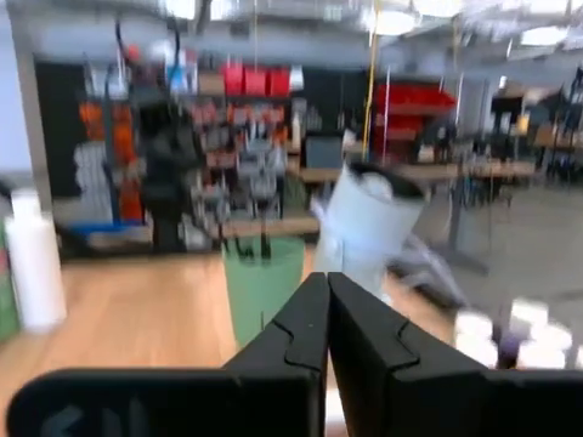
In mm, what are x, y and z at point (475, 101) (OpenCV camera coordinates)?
(2355, -1500, 5082)

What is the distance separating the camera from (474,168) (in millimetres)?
2601

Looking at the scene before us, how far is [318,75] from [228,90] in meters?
2.778

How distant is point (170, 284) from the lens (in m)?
0.610

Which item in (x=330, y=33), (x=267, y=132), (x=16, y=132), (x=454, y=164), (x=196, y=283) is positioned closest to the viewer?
(x=196, y=283)

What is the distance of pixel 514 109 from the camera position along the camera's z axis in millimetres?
4651

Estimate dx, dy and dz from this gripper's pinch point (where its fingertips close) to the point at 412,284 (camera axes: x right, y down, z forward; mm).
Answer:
(177, 83, 501)

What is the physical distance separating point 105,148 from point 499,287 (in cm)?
267.4

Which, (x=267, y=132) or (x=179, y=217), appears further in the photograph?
(x=267, y=132)

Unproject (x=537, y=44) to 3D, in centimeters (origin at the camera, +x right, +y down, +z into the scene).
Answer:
(306.5, -217.2, 494.6)

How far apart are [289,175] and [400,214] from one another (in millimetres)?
1980

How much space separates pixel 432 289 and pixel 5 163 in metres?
4.491

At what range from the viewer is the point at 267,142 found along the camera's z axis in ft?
7.480

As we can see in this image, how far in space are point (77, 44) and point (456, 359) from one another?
5074mm

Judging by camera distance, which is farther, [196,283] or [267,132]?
[267,132]

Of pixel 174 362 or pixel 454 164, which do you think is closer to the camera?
pixel 174 362

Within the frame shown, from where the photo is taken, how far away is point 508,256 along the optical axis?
124.10 inches

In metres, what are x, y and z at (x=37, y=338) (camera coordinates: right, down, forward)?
(-0.301, 0.142, 0.459)

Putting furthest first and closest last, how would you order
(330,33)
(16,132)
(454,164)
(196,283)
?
(330,33)
(16,132)
(454,164)
(196,283)

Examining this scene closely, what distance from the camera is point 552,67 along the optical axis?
500.4cm

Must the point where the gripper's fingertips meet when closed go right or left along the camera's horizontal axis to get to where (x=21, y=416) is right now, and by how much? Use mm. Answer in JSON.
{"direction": "left", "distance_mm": 34}

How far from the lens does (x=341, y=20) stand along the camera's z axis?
4675 mm

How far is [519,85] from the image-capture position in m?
5.069

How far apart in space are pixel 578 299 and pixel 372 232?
2651 millimetres

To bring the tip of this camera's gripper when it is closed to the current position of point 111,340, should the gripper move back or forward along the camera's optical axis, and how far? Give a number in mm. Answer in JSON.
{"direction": "forward", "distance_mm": 348}

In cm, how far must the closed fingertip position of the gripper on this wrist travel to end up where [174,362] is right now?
36.6

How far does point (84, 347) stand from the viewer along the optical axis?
0.442 m
